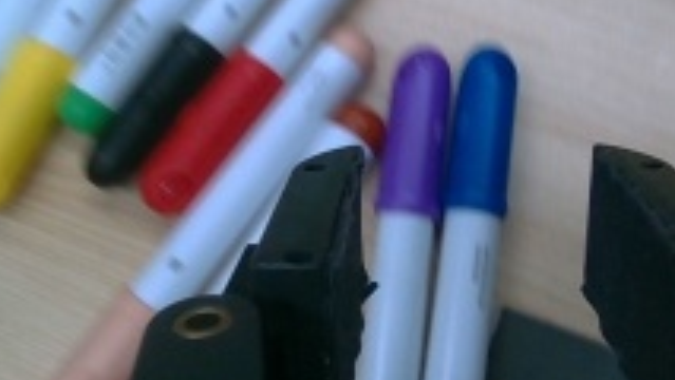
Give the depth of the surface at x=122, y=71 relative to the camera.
19.1 centimeters.

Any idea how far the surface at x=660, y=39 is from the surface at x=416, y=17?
7.3 centimeters.

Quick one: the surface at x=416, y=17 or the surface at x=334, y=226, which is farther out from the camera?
The surface at x=416, y=17.

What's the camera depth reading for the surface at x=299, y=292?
7.4 centimeters.

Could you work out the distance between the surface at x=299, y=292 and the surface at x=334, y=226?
1.1 centimeters.

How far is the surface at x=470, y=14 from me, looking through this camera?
19.9 centimeters.

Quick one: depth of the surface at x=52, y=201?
19.9 centimeters.

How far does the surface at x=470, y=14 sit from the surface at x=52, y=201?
12.9 centimeters.

